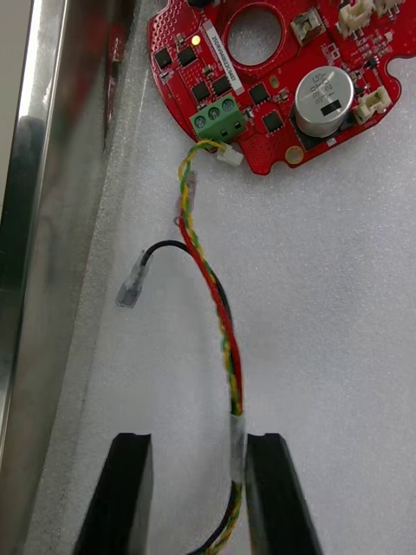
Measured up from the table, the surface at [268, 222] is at 0 millimeters.
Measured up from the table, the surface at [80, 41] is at 21 millimeters.
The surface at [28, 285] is 25 millimeters above the table.
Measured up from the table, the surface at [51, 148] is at 25 millimeters.
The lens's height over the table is 128 millimeters.
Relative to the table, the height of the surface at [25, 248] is 27 millimeters.
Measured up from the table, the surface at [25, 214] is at 27 millimeters.
